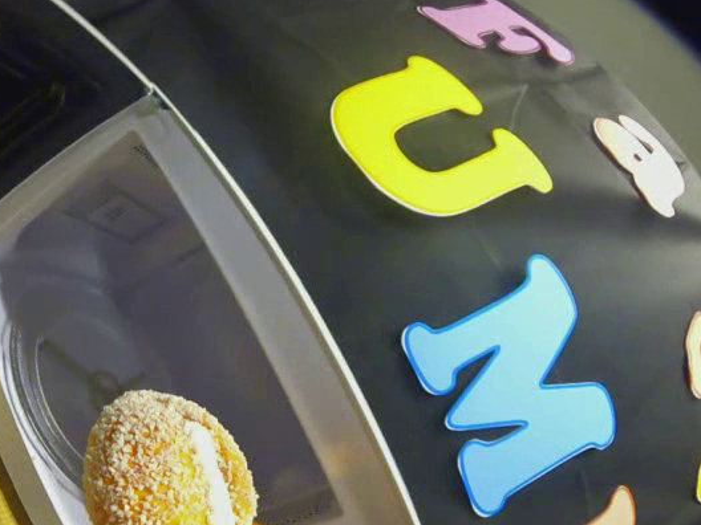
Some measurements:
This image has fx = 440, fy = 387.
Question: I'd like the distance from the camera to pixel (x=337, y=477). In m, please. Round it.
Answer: Pixel (x=337, y=477) sits about 0.17 m away.

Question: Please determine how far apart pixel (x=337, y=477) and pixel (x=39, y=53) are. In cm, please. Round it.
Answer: Around 28 cm.

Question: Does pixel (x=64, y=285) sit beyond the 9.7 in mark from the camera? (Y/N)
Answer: Y.

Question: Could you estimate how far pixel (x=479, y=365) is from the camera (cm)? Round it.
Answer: It's 59 cm away.

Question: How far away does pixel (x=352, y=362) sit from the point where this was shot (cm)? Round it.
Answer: Pixel (x=352, y=362) sits about 57 cm away.

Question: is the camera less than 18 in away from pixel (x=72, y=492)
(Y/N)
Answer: Y.

